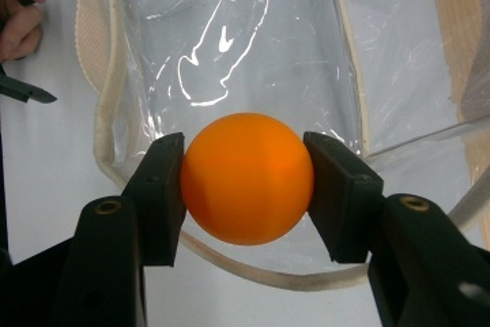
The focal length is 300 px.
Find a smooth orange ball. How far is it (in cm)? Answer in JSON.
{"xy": [248, 168], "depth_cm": 9.0}
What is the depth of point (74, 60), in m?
0.329
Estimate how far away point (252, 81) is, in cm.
32.2
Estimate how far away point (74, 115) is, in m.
0.323
